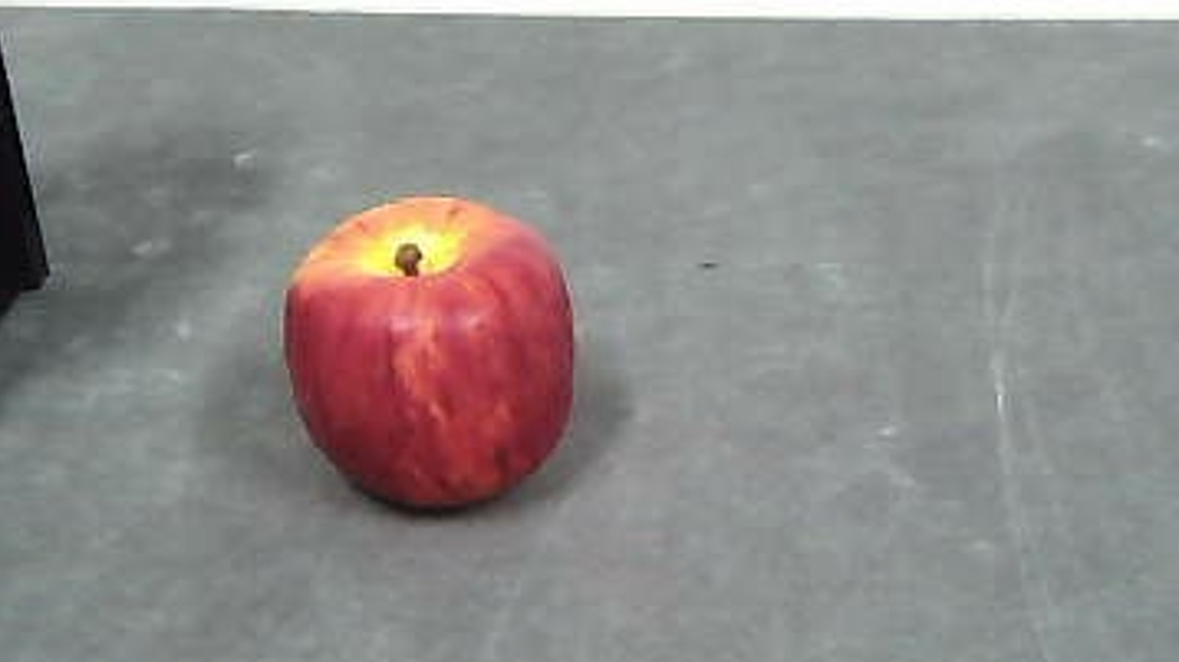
From the camera, how far is the apple near (433, 354)?
(a) 334 millimetres
(b) 195 millimetres
=> (a)
How wide is the apple near (433, 354), so I know how far to open the claw?
(a) 68 millimetres
(b) 34 millimetres
=> (a)
